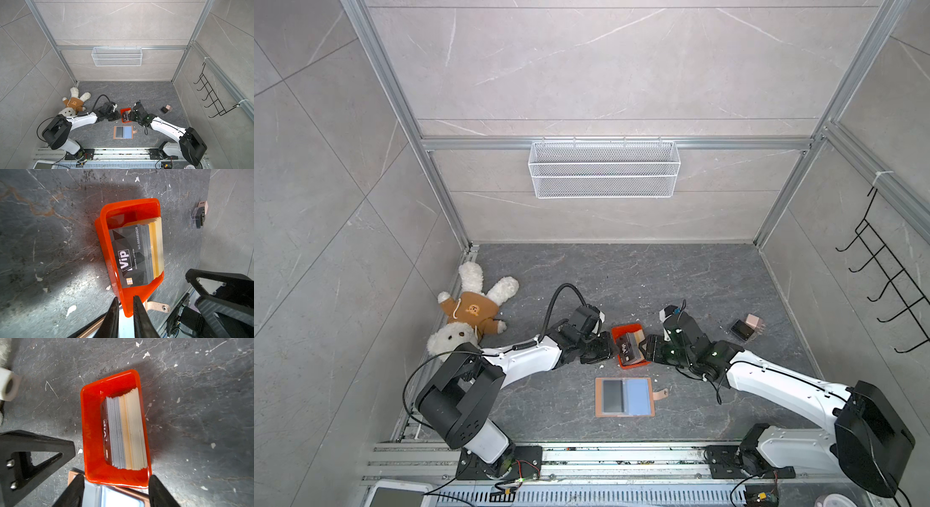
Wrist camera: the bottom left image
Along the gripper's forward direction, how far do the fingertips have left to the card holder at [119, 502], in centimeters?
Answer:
Roughly 4.1 centimeters.
